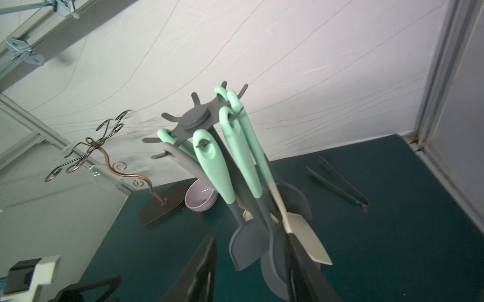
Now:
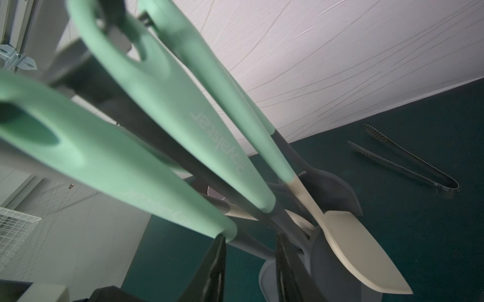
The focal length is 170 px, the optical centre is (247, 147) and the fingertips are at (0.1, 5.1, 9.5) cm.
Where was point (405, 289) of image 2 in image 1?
[328, 261]
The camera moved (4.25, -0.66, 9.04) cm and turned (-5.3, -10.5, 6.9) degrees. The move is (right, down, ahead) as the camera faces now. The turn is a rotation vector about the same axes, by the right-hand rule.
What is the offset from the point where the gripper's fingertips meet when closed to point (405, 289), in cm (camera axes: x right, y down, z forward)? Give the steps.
In image 1: (328, 261)
Lens distortion: small
With the camera's turn undone = (328, 261) rotated by (5.3, 10.5, -6.9) degrees = (378, 238)
Disparity in y = 238 - 289 = -51 px
Pixels from centre = 238 - 147 = 91 px
Depth = (focal length * move down - pixels from centre * move ahead) / disparity = (170 * (-0.66) - 91 * 9.04) / (-51) = (-112.2 - 822.64) / (-51) = -934.84 / (-51) = 18.3 cm
Right of the camera ≈ 17.0 cm
Down from the camera ≈ 14.4 cm
From the fingertips = (right, down, depth) - fingertips = (17.0, 14.4, 18.3) - (0.1, 5.1, 9.5) = (16.9, 9.3, 8.8) cm
Between the fingers? no
